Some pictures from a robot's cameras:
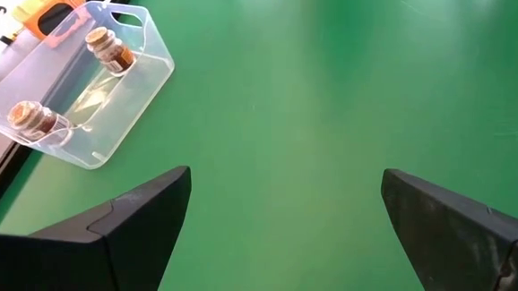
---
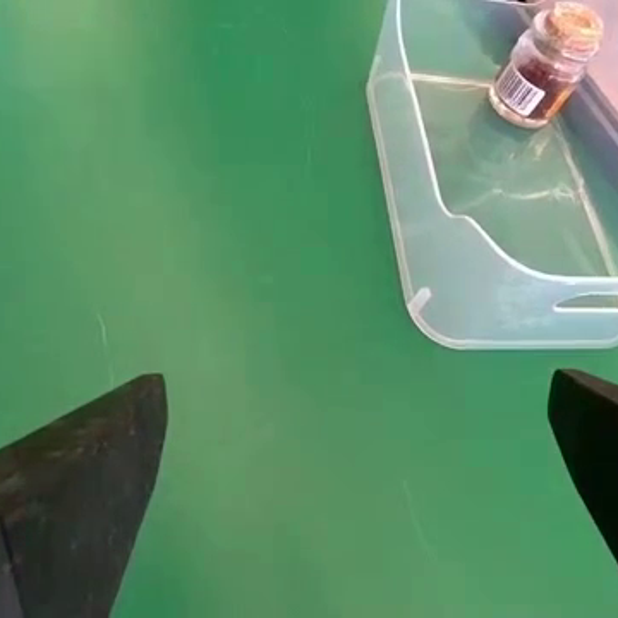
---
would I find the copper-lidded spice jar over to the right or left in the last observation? Right.
